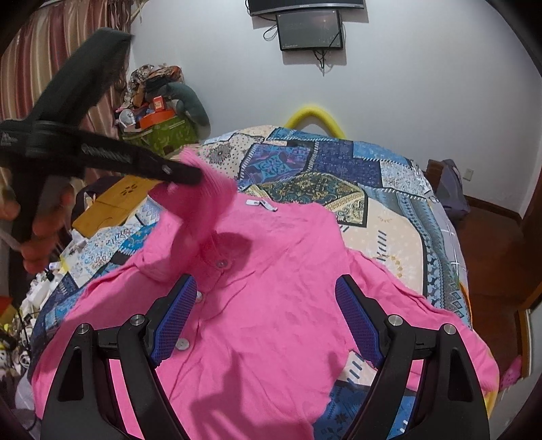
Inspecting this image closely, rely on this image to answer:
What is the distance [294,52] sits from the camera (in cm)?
101.5

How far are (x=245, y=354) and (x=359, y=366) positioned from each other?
12.3 centimetres

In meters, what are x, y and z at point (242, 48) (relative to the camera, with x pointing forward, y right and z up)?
(1.089, -0.160, 1.259)

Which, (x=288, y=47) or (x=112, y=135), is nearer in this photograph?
(x=288, y=47)

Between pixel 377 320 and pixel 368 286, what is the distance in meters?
0.168

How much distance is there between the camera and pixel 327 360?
17.1 centimetres

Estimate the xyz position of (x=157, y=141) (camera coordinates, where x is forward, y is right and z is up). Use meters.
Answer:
(1.331, -0.806, 0.623)

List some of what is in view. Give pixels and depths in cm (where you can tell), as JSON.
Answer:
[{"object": "pink knit buttoned cardigan", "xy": [271, 270], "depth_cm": 25.3}, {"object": "patchwork bedspread", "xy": [389, 203]}]

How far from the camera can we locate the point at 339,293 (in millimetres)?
107

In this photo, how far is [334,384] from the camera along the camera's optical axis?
0.513 ft

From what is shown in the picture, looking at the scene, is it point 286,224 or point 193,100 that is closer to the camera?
point 286,224

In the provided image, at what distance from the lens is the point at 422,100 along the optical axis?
34.45 inches

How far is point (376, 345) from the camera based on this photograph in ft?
0.198

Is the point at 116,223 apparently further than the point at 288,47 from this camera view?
No

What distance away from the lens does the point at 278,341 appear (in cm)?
18.9

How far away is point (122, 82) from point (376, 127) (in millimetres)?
2268

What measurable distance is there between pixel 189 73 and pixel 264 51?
0.692 m

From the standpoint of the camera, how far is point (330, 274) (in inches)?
9.33
